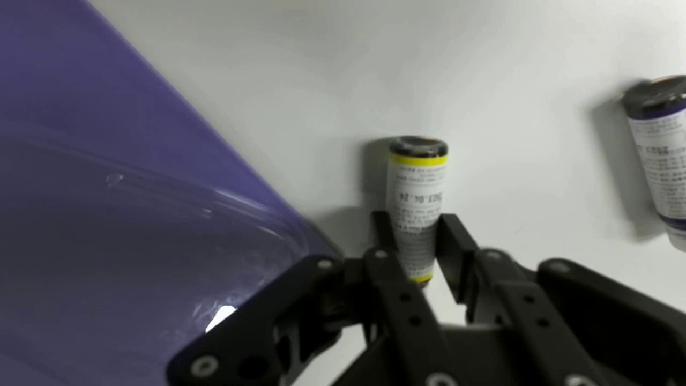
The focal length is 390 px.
How far does the similar bottle at pixel column 664, row 160 sit from the small white bottle at pixel column 416, row 188? 10.0 centimeters
How far does the spot at column 470, row 98 sit from the spot at column 94, row 214? 17.3 centimeters
How far does the spot at column 104, row 341 sit from the spot at column 135, row 112? 12.2 centimeters
How far does the spot at column 162, row 221 sit from the spot at column 532, row 323? 15.6 centimeters
i need the depth for the spot at column 462, row 190 17.9 centimeters
Compute the depth of the spot at column 532, row 323 in camera coordinates. 8.9 centimeters
